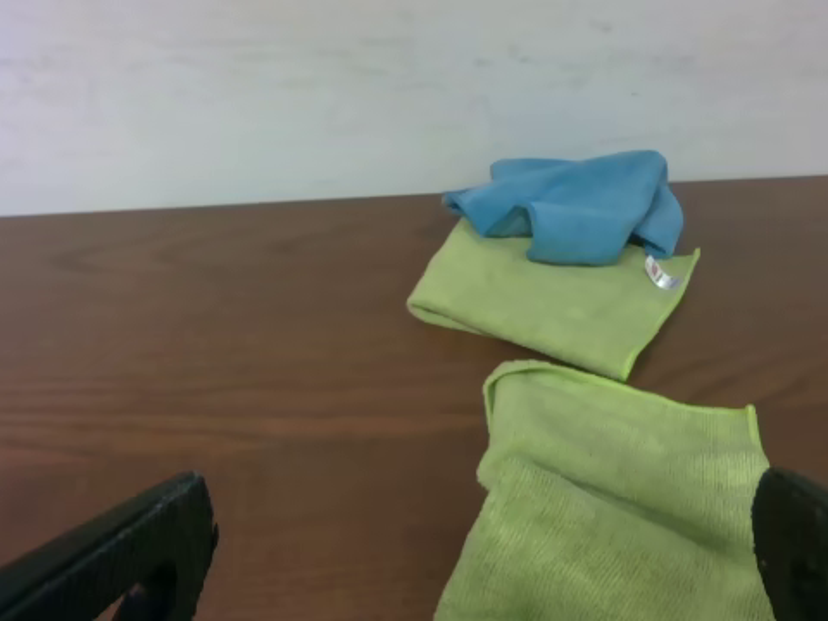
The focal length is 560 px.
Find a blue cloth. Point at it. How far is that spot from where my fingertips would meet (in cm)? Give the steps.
Where the fingertips would meet: pixel (473, 513), depth ≈ 9.5 cm
Blue cloth: pixel (575, 204), depth ≈ 47.4 cm
Ahead = object depth - fingertip depth = 47.4 - 9.5 = 37.9 cm
Right of the fingertips ≈ 8.5 cm
Down from the fingertips ≈ -12.2 cm
Distance = √(ahead² + right² + down²) = √(37.9² + 8.5² + (-12.2)²) = 40.7 cm
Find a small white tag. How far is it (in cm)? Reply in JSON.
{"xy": [661, 273], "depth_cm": 45.3}
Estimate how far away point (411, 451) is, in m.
0.317
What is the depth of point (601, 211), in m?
0.460
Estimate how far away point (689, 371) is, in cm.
36.7
